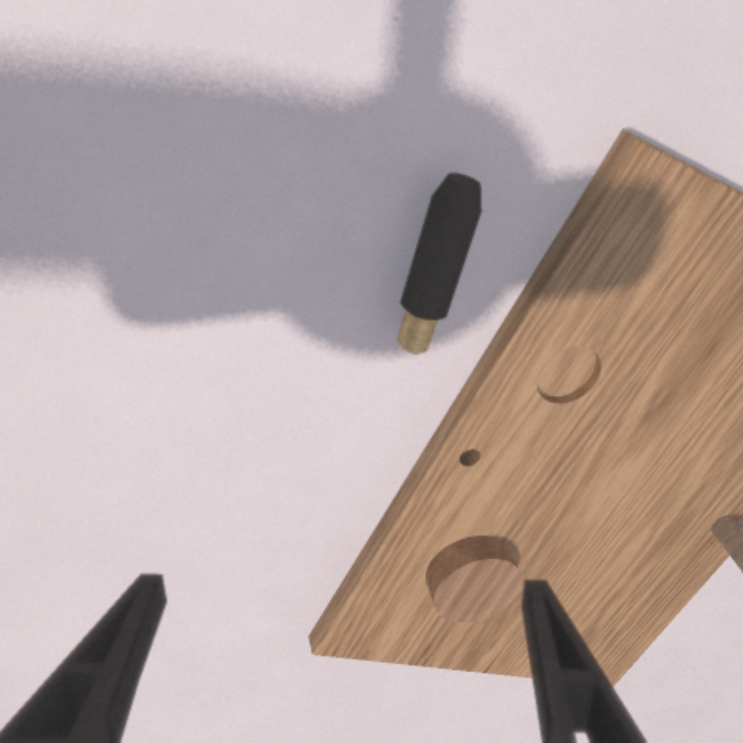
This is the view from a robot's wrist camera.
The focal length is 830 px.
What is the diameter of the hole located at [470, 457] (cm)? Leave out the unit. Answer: 0.7
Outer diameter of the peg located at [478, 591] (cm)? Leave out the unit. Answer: 3.3
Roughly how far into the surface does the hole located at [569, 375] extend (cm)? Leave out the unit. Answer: 0.4
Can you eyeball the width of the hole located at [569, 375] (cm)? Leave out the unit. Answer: 2.2
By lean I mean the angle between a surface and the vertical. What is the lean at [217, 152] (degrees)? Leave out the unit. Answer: 90
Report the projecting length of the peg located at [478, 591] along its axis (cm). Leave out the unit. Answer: 1.1
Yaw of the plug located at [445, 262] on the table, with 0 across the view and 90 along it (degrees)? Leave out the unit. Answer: 76
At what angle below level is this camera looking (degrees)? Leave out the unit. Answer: 53
